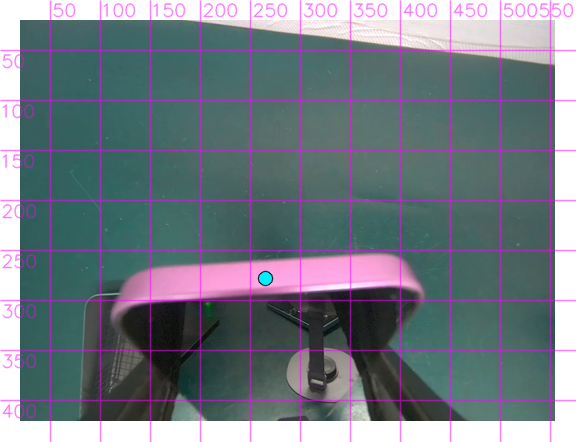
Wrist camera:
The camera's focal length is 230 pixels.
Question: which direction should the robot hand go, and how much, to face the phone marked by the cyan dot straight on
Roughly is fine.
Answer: left by 0 inches / up by 2 inches

